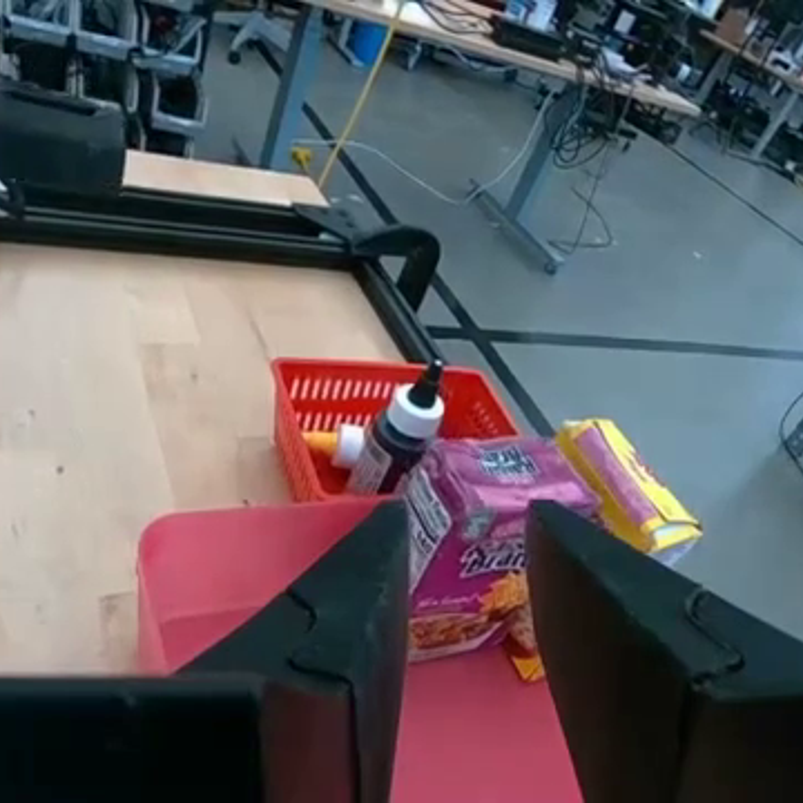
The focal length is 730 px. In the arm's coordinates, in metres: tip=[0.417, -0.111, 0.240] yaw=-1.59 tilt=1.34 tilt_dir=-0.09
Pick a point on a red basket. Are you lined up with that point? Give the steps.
Red basket: at (333, 393)
Going straight down, the gripper lands: below the picture
Gap right in the picture ~ 0.006 m
Gap up in the picture ~ 0.298 m
Picture right, in the arm's axes = (cos(yaw), sin(yaw)) = (cos(-1.59), sin(-1.59)) = (-0.019, -1.000)
Picture up, in the arm's axes = (-sin(yaw), cos(yaw)) = (1.000, -0.019)
Move = gap right * picture right + gap up * picture up = 0.006 * (-0.019, -1.000) + 0.298 * (1.000, -0.019) = (0.298, -0.012) m
Target = tip + move = (0.417, -0.111) + (0.298, -0.012) = (0.715, -0.123) m
Distance to move = sqrt(0.298**2 + (-0.012)**2) = 0.298 m
Lined up (within 0.02 m)? 0.298 >= 0.02, so no
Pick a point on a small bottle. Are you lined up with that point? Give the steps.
Small bottle: at (402, 431)
Going straight down, the gripper lands: below the picture
Gap right in the picture ~ 0.039 m
Gap up in the picture ~ 0.221 m
Picture right, in the arm's axes = (cos(yaw), sin(yaw)) = (cos(-1.59), sin(-1.59)) = (-0.019, -1.000)
Picture up, in the arm's axes = (-sin(yaw), cos(yaw)) = (1.000, -0.019)
Move = gap right * picture right + gap up * picture up = 0.039 * (-0.019, -1.000) + 0.221 * (1.000, -0.019) = (0.220, -0.043) m
Target = tip + move = (0.417, -0.111) + (0.220, -0.043) = (0.637, -0.154) m
Distance to move = sqrt(0.220**2 + (-0.043)**2) = 0.224 m
Lined up (within 0.02 m)? 0.224 >= 0.02, so no
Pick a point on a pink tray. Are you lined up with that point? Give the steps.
Pink tray: at (482, 748)
Going straight down, the gripper lands: below the picture
Gap right in the picture ~ 0.110 m
Gap up in the picture ~ 0.114 m
Picture right, in the arm's axes = (cos(yaw), sin(yaw)) = (cos(-1.59), sin(-1.59)) = (-0.019, -1.000)
Picture up, in the arm's axes = (-sin(yaw), cos(yaw)) = (1.000, -0.019)
Move = gap right * picture right + gap up * picture up = 0.110 * (-0.019, -1.000) + 0.114 * (1.000, -0.019) = (0.112, -0.112) m
Target = tip + move = (0.417, -0.111) + (0.112, -0.112) = (0.529, -0.223) m
Distance to move = sqrt(0.112**2 + (-0.112)**2) = 0.158 m
Lined up (within 0.02 m)? 0.158 >= 0.02, so no
